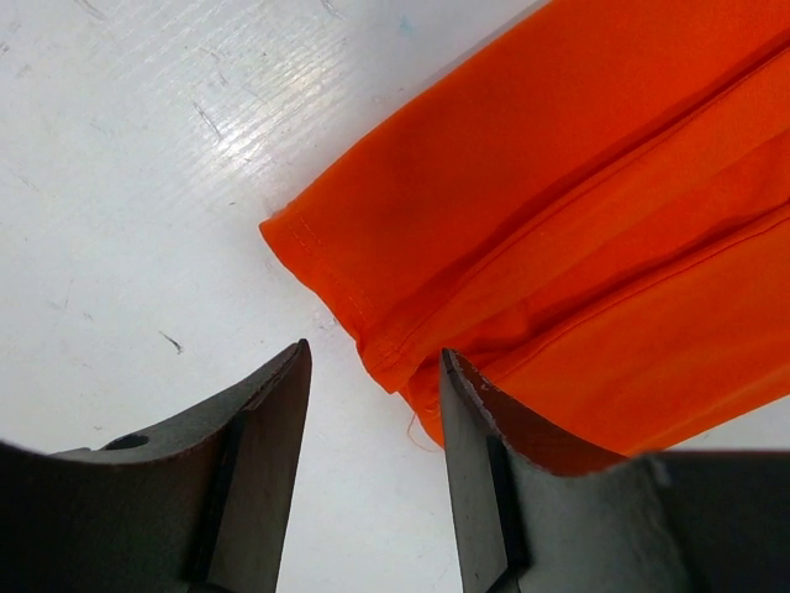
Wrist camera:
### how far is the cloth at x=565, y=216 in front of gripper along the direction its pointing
about 7.5 centimeters

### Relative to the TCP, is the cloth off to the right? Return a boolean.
true

